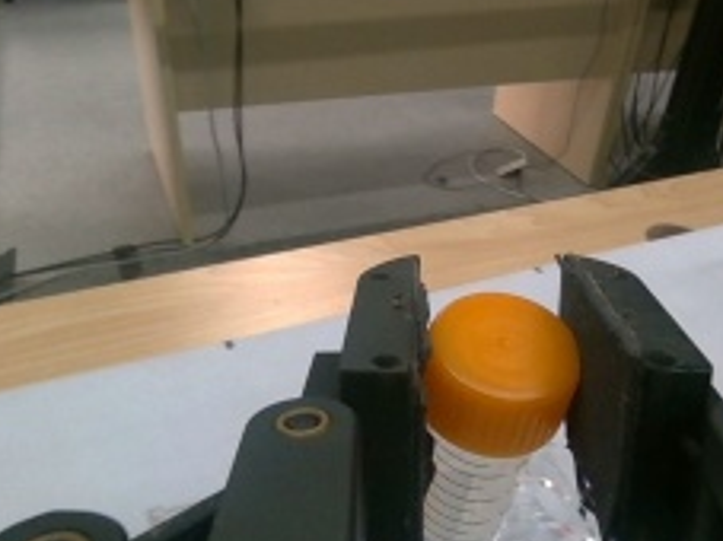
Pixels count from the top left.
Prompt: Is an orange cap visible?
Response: yes

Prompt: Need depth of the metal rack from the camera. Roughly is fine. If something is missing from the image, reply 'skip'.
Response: skip

